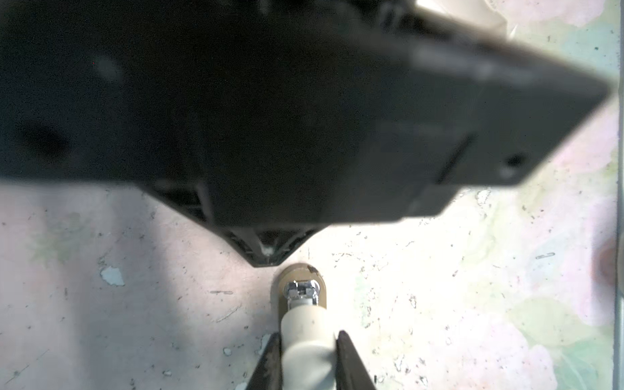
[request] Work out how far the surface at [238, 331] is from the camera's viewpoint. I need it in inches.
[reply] 4.9 inches, roughly.
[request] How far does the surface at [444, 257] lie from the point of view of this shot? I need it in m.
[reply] Maybe 0.137 metres.
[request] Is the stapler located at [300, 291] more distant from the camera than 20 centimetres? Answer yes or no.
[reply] no
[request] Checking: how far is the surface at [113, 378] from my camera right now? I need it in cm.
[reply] That's 12.0 centimetres.
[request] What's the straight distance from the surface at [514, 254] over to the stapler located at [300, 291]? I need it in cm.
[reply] approx 13.7 centimetres
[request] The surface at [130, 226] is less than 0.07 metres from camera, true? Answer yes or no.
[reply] no
